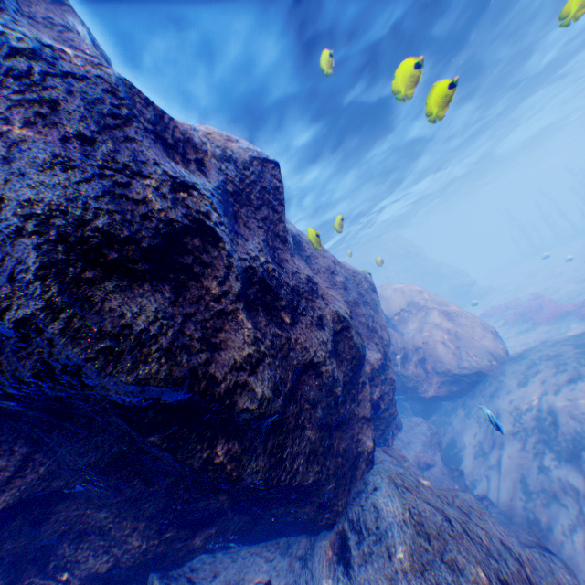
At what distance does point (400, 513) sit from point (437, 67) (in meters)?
15.2

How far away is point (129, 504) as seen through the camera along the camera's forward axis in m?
3.23

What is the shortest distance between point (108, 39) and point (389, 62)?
29.2 feet

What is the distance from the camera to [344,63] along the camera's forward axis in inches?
361

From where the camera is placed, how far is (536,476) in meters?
6.36

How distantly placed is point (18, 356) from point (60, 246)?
0.70m

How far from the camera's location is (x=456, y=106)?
16078mm

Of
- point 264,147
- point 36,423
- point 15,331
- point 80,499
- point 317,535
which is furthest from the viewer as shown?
point 264,147

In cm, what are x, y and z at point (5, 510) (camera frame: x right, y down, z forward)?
(-275, 209, 281)

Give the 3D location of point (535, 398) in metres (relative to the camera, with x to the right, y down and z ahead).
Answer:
(6.35, 2.78, 7.65)

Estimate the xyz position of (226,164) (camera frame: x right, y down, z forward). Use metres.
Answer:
(-0.80, -1.55, 3.55)

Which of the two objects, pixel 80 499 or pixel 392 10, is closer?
pixel 80 499

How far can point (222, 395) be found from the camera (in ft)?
7.72

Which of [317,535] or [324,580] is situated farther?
[317,535]

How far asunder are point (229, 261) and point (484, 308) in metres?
30.8

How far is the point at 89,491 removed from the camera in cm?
312

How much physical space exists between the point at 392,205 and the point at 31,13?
28.0 meters

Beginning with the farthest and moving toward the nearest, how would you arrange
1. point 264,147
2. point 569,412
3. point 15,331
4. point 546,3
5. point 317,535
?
point 546,3, point 264,147, point 569,412, point 317,535, point 15,331

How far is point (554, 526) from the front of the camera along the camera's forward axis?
17.9 ft

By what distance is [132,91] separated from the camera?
2.66m

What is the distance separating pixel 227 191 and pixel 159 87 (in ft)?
18.4

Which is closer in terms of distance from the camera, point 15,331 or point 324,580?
point 15,331

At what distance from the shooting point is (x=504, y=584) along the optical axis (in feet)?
10.6
